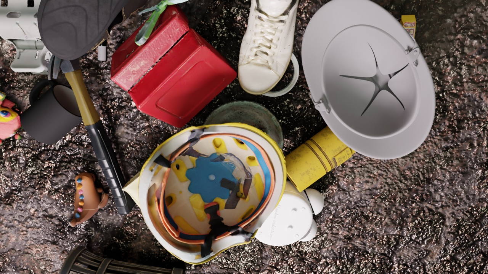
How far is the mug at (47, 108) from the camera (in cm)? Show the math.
Opposite edges: (24, 130), (72, 90)
Actual size ≈ 11.7 cm
Apparent size = √((72 − 24)² + (130 − 90)²) = 62 px
Focal length ≈ 350 px
Depth = focal length × actual size ÷ apparent size = 350 × 11.7 ÷ 62 = 66.0 cm
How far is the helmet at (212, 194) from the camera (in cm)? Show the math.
Opposite edges: (138, 191), (283, 191)
Actual size ≈ 24.9 cm
Apparent size = 283 − 138 = 145 px
Depth = focal length × actual size ÷ apparent size = 350 × 24.9 ÷ 145 = 60.1 cm
